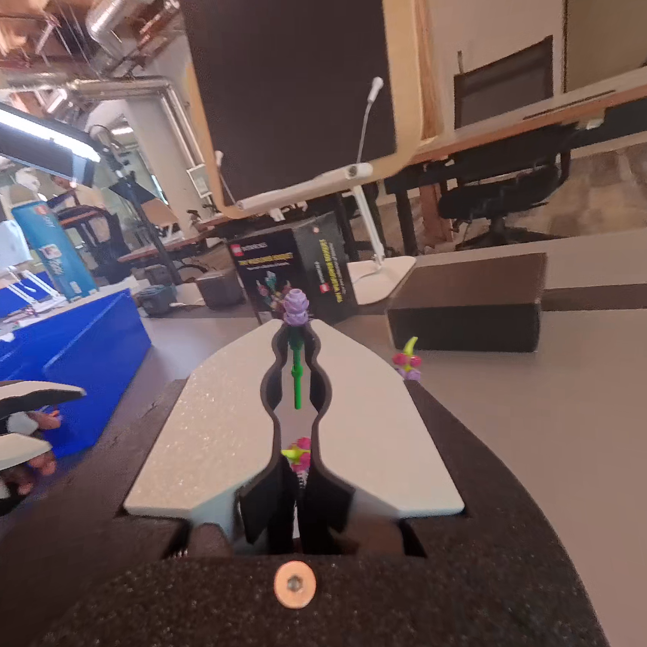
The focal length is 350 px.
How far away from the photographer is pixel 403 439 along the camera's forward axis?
78mm

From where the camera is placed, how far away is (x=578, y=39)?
4.50 meters

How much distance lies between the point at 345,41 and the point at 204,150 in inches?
10.29

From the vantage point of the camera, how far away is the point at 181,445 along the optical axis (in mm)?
73

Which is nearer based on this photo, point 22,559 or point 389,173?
point 22,559

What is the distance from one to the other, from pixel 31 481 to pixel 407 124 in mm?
510

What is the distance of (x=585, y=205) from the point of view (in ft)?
8.31

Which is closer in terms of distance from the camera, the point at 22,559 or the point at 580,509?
the point at 22,559

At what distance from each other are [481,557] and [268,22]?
0.57m

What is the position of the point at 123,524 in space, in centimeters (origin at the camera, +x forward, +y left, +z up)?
(5.7, 3.5, -3.6)

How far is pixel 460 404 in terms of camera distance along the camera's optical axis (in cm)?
26.5

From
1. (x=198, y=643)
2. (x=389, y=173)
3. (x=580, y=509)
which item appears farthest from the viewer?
(x=389, y=173)

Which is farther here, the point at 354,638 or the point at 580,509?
the point at 580,509

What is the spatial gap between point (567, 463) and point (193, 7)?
66.9 centimetres

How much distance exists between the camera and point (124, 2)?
10.945 feet

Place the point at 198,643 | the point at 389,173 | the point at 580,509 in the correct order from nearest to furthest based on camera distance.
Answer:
the point at 198,643 < the point at 580,509 < the point at 389,173

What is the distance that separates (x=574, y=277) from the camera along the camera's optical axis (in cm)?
37.8

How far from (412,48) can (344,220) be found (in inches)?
53.01

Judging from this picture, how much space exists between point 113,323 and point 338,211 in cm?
126.1

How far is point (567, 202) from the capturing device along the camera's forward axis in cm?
272.0

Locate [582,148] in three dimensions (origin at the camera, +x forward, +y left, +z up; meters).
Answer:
(4.030, -2.753, 1.844)

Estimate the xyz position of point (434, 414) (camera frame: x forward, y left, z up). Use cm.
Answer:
(8.6, -2.7, -2.3)

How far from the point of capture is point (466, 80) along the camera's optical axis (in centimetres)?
201.5
